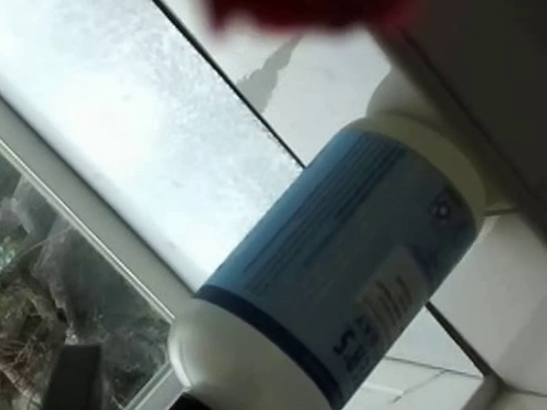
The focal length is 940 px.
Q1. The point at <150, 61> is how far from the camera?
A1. 0.466 meters

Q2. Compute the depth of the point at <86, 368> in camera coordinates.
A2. 0.141 meters

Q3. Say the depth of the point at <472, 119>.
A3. 0.350 meters

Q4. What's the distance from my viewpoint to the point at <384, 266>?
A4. 0.325 meters

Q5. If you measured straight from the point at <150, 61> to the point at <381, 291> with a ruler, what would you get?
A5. 0.200 meters

